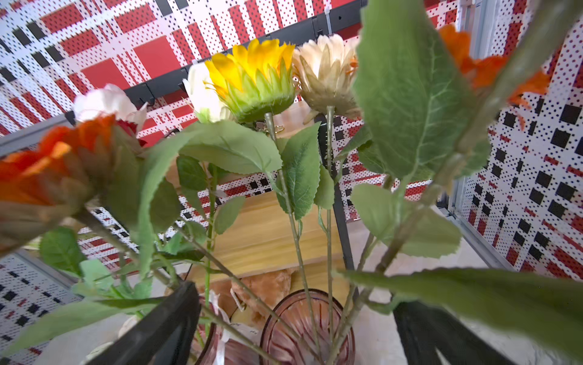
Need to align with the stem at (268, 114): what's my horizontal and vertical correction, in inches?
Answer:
Needs 0.9 inches to the left and 2.2 inches up to point at the stem at (268, 114).
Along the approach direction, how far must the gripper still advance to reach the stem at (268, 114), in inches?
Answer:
The stem at (268, 114): 4.5 inches.
